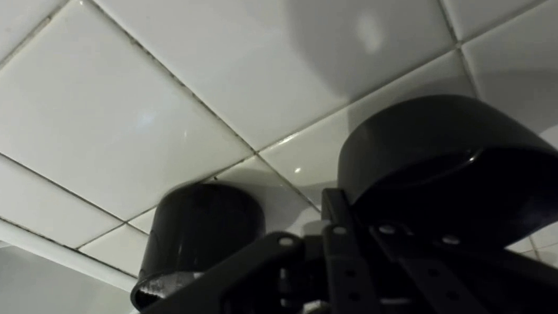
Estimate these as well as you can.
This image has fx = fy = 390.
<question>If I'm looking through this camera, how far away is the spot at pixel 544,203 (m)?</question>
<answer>The spot at pixel 544,203 sits about 0.168 m away.</answer>
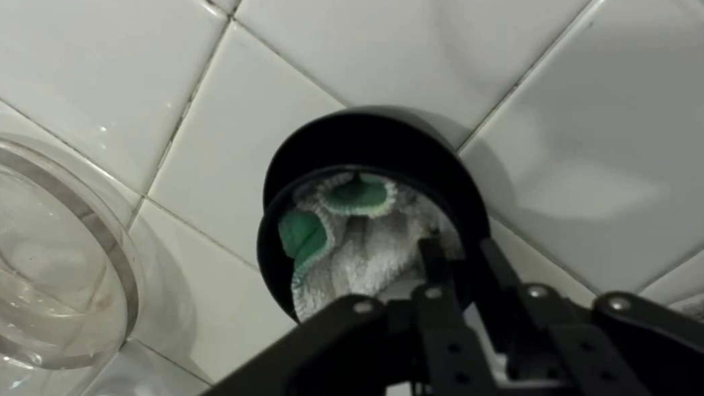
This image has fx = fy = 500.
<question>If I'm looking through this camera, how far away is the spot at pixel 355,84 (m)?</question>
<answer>The spot at pixel 355,84 sits about 0.216 m away.</answer>
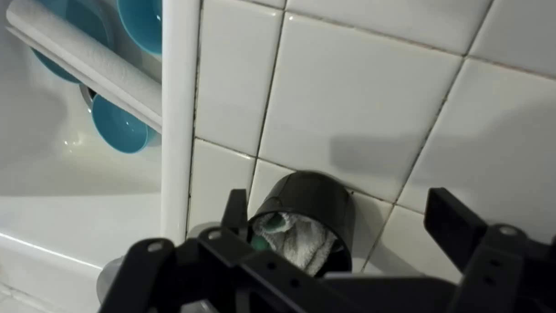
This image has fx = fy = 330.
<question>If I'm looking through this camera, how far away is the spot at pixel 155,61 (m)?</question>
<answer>The spot at pixel 155,61 sits about 0.469 m away.</answer>
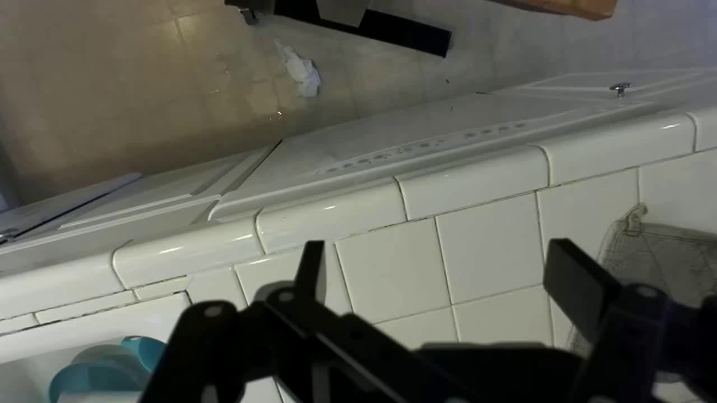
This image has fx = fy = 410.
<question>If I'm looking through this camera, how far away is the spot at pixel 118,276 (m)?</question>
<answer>The spot at pixel 118,276 sits about 0.447 m away.</answer>
